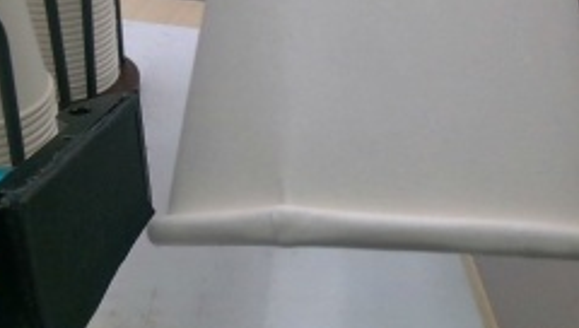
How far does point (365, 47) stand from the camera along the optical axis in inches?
3.06

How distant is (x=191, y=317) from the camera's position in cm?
25.5

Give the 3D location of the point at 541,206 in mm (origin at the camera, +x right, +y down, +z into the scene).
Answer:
(38, 6, 77)

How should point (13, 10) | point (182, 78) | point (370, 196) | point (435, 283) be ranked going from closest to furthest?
point (370, 196) → point (13, 10) → point (435, 283) → point (182, 78)

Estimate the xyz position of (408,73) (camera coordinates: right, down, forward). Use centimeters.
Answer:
(1.8, -1.4, 7.7)

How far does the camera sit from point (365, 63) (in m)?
0.077

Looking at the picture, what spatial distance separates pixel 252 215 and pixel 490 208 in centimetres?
3.5

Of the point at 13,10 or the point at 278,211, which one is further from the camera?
the point at 13,10

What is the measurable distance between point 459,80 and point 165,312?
21.4 centimetres

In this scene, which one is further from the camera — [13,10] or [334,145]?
[13,10]

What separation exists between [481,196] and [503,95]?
1.6 centimetres

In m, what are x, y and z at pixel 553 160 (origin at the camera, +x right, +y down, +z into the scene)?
(0.040, -0.001, 0.077)

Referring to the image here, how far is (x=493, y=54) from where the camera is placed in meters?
0.077

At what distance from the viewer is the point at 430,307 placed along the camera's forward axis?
27.5 centimetres

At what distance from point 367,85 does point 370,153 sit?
10 millimetres

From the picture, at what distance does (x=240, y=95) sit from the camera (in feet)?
0.260

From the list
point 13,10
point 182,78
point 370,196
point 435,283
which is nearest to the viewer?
point 370,196

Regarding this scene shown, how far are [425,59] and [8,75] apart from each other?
20.9 cm

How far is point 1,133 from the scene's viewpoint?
10.10 inches

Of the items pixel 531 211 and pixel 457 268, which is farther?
pixel 457 268

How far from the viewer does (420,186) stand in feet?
0.248

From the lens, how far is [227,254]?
288 mm

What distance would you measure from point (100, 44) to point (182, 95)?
7.8 cm
